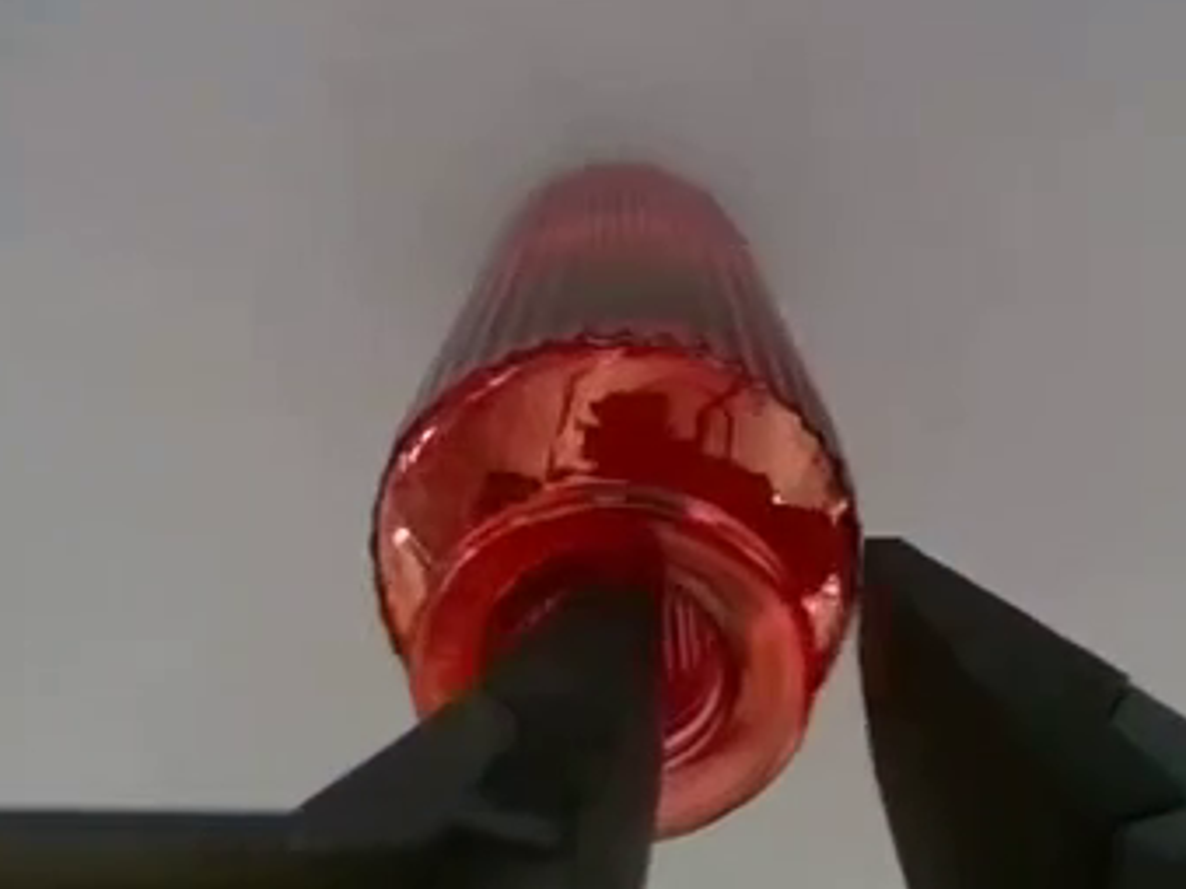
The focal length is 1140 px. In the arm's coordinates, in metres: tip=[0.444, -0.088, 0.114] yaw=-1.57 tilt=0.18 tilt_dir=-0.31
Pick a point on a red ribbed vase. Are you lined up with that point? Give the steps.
Red ribbed vase: pixel (613, 568)
Where the gripper would land: (755, 583)
Offset right in the image: about -0.014 m
Offset up in the image: about 0.006 m
Image right, in the arm's axes = (cos(yaw), sin(yaw)) = (cos(-1.57), sin(-1.57)) = (0.001, -1.000)
Image up, in the arm's axes = (-sin(yaw), cos(yaw)) = (1.000, 0.001)
Move = offset right * image right + offset up * image up = -0.014 * (0.001, -1.000) + 0.006 * (1.000, 0.001) = (0.006, 0.014) m
Target = tip + move = (0.444, -0.088) + (0.006, 0.014) = (0.450, -0.074) m
Distance to move = sqrt(0.006^2 + 0.014^2) = 0.015 m
Lined up (within 0.02 m)? 0.015 < 0.02, so yes
